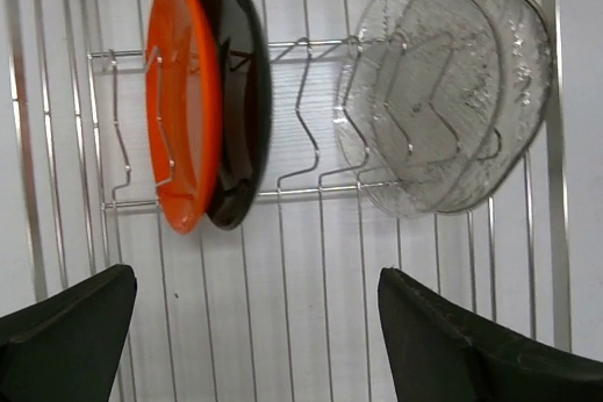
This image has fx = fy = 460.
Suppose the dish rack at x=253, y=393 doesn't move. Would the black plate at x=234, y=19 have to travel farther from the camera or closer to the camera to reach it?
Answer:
farther
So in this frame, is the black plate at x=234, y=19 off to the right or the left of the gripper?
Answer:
left
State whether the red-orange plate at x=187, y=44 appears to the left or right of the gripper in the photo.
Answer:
left
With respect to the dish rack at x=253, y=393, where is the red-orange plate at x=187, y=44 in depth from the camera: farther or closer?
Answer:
closer
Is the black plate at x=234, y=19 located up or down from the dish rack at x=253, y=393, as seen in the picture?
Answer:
up
